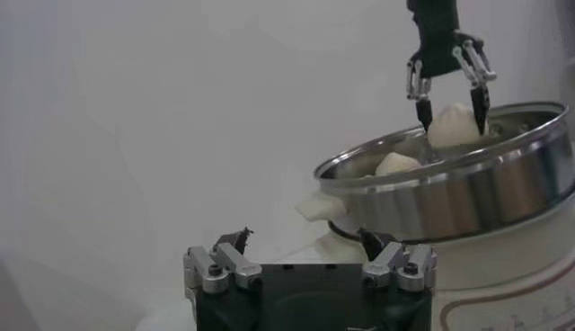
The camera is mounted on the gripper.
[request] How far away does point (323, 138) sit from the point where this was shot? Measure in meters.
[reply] Roughly 0.693 m.
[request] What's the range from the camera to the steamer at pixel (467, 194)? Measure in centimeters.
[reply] Roughly 25.7 cm.
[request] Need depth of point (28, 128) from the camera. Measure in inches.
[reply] Roughly 22.7 in.
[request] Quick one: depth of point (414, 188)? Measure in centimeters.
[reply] Roughly 27.1 cm.
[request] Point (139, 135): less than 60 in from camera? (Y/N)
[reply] Y.
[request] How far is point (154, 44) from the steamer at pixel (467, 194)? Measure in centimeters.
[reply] Roughly 61.7 cm.
